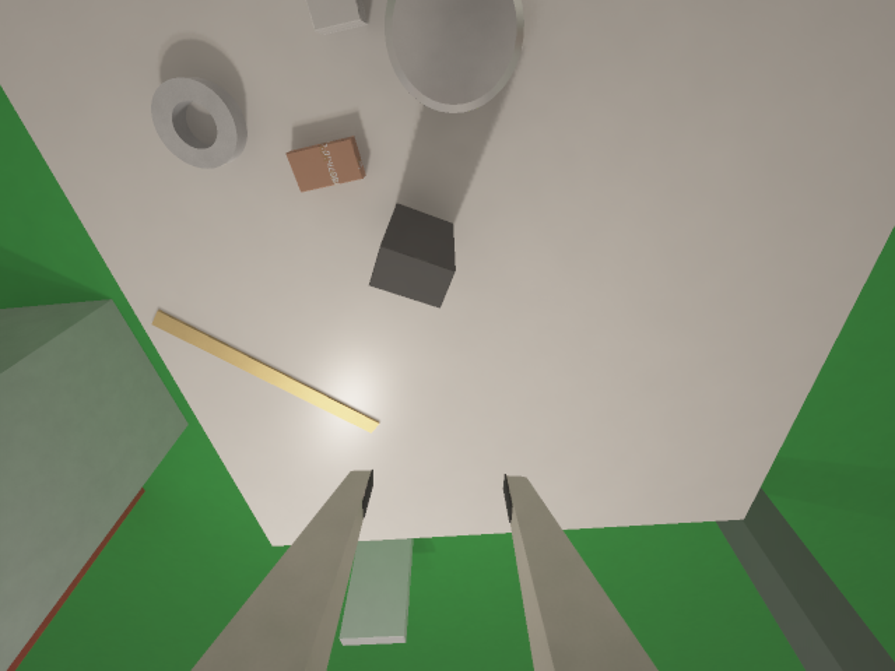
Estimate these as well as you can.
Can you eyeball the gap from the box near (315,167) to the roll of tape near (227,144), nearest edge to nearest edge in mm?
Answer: 35 millimetres
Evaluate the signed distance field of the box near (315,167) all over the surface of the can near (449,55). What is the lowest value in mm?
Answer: 62 millimetres
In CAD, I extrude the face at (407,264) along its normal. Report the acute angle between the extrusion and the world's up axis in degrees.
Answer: 1°
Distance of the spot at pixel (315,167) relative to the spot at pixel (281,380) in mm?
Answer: 241 millimetres
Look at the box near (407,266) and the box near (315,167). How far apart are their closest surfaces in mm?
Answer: 33 millimetres
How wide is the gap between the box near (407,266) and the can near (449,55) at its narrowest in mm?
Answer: 85 millimetres
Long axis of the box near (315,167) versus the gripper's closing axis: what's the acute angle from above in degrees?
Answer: 14°
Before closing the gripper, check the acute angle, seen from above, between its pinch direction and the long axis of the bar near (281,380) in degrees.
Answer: 35°
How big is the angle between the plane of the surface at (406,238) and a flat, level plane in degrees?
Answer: 90°
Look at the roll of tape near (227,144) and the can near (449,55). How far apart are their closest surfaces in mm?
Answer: 133 millimetres
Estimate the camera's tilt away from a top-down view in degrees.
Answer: 33°
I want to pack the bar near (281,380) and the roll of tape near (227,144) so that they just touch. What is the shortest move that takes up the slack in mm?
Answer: 165 millimetres
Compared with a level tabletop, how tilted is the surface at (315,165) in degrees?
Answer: 0°
